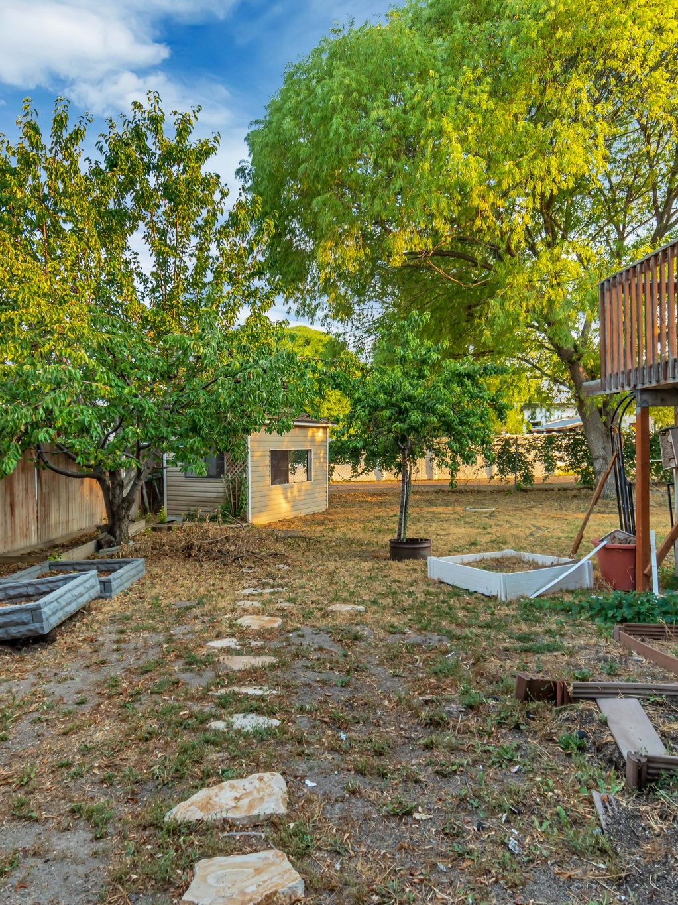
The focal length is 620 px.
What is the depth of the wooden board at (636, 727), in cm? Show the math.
Edges: (597, 699), (665, 754)
True size ≈ 41.7 cm
Size in pixels = sqrt((665 - 597)^2 + (754 - 699)^2) = 87 px
Distance from the camera = focal length * true size / size in pixels = 620 * 41.7 / 87 = 297.2 cm
